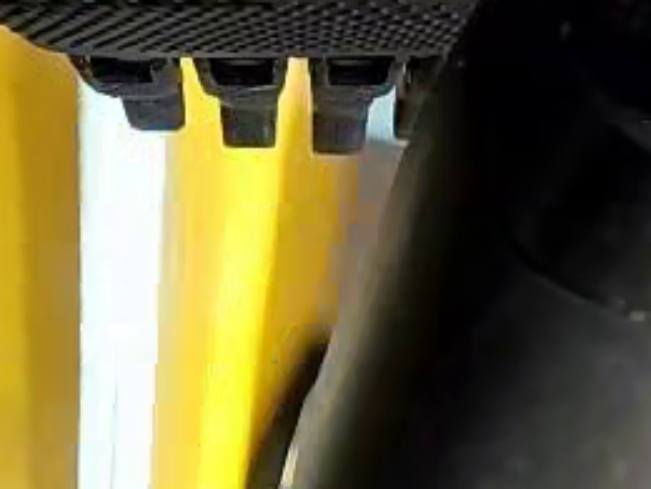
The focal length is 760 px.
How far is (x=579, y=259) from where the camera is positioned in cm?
6.3

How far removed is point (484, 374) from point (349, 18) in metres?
0.042

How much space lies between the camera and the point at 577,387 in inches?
2.65

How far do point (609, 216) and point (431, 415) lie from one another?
0.026m

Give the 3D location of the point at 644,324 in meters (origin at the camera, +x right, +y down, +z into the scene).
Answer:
(0.026, 0.006, 0.064)

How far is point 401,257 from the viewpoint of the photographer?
0.073 m

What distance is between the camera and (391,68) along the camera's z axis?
122 millimetres

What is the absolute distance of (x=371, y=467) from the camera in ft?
0.264

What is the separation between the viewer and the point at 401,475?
0.256ft

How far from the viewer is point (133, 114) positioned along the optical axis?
0.150 meters

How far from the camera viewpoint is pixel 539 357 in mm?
67

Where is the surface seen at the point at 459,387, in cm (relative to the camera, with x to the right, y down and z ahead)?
(1.2, 1.3, 7.1)

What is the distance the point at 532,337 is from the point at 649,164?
18 mm

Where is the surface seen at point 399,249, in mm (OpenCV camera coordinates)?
(7, 0, 74)

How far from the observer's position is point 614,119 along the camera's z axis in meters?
0.058
